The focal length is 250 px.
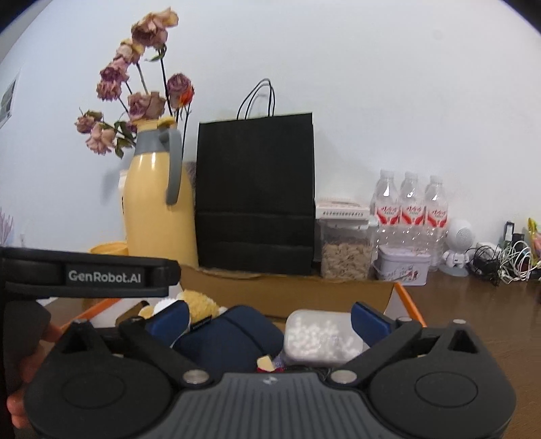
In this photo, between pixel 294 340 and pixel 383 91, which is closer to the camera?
pixel 294 340

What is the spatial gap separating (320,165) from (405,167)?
0.210 meters

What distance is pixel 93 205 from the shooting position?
2.437ft

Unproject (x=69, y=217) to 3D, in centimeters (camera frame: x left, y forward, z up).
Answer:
(83.4, 79.1, 10.6)

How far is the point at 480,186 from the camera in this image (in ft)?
1.567

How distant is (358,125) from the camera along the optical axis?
0.522 metres

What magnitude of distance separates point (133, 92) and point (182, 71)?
0.615 ft

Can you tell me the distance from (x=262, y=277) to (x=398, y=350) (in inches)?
10.91

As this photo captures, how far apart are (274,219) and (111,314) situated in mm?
350

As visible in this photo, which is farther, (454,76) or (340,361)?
(454,76)

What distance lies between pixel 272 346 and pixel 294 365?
0.051 metres

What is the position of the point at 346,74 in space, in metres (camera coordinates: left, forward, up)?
(-0.183, 0.492, 0.412)

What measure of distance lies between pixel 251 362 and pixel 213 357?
0.034 meters

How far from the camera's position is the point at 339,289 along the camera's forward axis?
31.7 centimetres

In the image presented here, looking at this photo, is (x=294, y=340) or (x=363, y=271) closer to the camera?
(x=294, y=340)

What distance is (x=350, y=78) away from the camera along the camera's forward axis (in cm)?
49.3

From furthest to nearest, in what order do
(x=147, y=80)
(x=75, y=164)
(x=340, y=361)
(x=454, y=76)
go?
(x=75, y=164), (x=147, y=80), (x=454, y=76), (x=340, y=361)

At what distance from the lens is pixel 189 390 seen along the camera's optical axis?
0.163ft

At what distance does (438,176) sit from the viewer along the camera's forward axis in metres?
0.477

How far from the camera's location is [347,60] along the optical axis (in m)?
0.480

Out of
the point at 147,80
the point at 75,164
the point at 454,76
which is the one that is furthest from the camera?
the point at 75,164

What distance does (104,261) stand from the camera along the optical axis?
0.097m

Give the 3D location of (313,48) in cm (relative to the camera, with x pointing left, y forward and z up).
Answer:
(-10.7, 48.7, 49.4)
